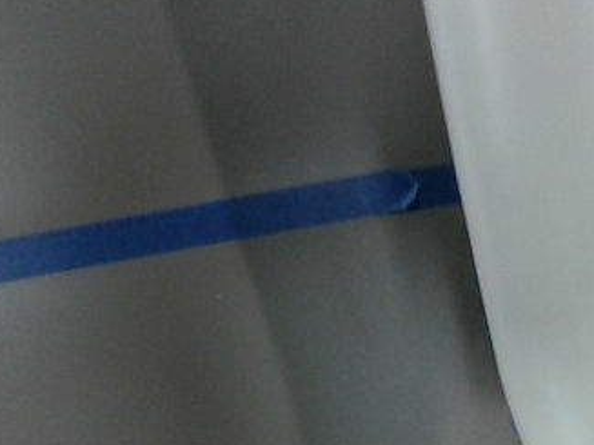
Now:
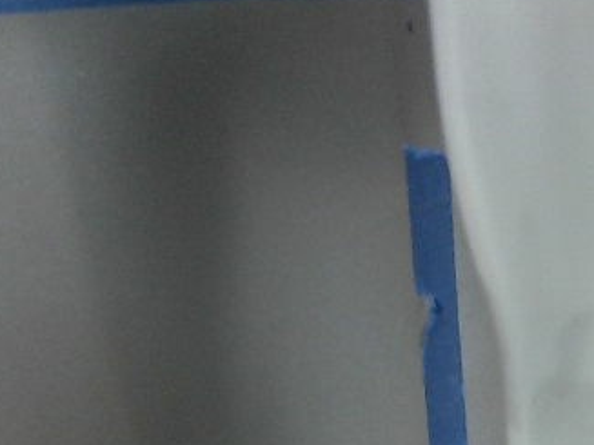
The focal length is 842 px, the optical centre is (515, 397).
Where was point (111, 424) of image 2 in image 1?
out of view
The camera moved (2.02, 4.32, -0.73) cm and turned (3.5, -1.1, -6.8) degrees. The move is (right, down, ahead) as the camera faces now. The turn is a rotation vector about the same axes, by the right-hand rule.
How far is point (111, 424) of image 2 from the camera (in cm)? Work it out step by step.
Match in image 1: out of view, so can't triangulate
Depth by eye ≈ 23.8 cm
